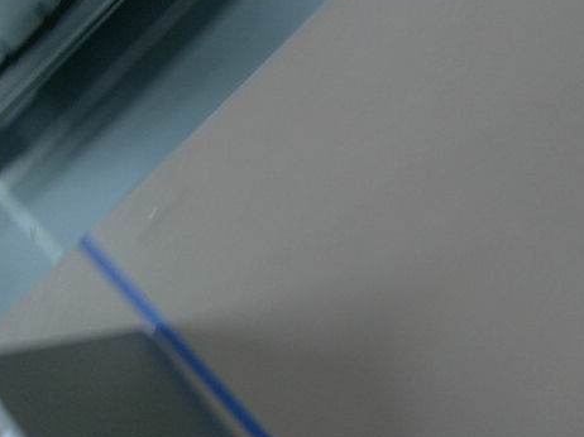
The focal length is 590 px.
What's the camera depth reading for the surface at (568, 392) (centimeters)?

About 37.1 centimeters.

Checking: how far is the surface at (444, 236) from my camera right now (centimeters)?

Roughly 38.1 centimeters from the viewpoint.

the depth at the surface at (106, 315) (centimeters)?

Roughly 40.8 centimeters from the viewpoint.

How far from the camera would you say the surface at (560, 380) is (centimeters)?

Depth: 37.2 centimeters.

